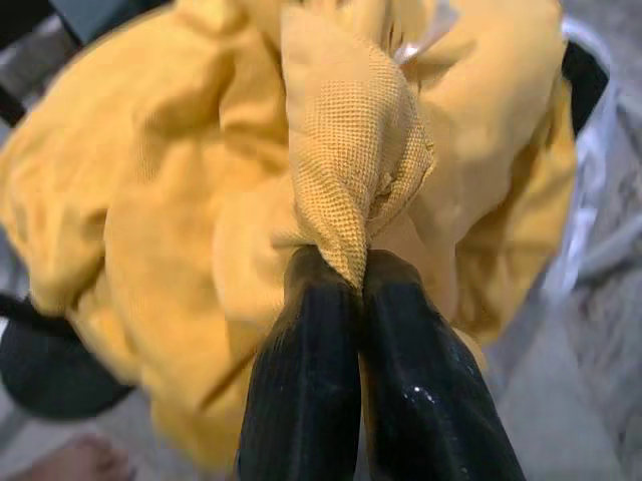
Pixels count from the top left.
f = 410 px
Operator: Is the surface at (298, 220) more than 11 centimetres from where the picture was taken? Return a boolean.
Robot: false
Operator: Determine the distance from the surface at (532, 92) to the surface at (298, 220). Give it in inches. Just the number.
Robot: 5
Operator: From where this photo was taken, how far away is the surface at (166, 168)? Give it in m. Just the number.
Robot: 0.19
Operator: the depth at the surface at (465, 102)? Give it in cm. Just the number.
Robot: 14
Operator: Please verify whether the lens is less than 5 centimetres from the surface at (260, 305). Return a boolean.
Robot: false
